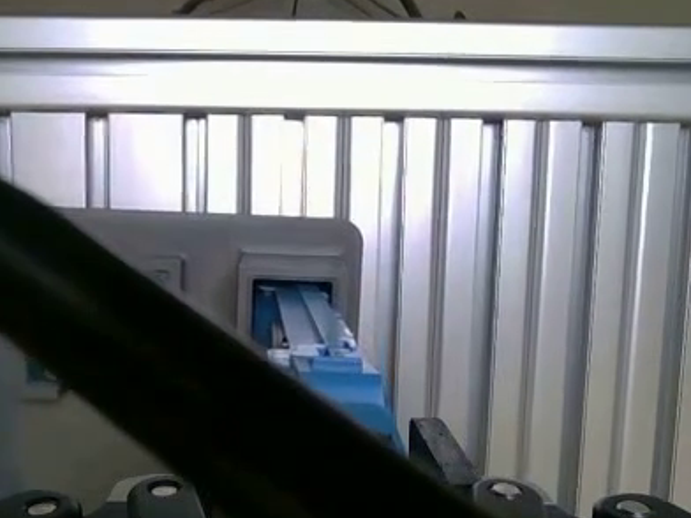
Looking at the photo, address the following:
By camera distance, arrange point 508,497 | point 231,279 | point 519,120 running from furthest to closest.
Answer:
point 519,120 → point 231,279 → point 508,497

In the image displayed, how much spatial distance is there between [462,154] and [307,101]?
6.7cm

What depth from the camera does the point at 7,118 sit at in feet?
0.878

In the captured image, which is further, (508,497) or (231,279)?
(231,279)

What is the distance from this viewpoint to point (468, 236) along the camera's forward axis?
0.292 m

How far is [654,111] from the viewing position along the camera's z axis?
0.969 ft

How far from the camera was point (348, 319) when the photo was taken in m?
0.279

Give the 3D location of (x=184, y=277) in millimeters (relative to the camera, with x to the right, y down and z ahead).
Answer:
(-63, 7, 267)

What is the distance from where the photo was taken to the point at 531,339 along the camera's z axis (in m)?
0.299

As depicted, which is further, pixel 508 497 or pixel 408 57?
pixel 408 57

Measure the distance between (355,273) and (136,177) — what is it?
0.096 m

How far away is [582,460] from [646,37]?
0.176 m

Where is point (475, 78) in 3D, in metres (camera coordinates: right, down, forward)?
(0.052, -0.073, 0.287)

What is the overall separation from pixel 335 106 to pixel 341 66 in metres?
0.017

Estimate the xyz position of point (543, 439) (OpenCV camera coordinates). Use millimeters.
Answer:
(83, 77, 304)

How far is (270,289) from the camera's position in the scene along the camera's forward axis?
242 millimetres

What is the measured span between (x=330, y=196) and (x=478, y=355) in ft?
0.298

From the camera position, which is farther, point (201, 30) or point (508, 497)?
point (201, 30)

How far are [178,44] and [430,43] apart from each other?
10.1 centimetres

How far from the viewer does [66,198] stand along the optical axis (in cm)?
27.0

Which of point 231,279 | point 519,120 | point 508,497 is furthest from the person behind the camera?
point 519,120

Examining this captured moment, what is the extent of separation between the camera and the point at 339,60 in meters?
0.280

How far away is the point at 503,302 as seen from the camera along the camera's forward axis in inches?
11.65
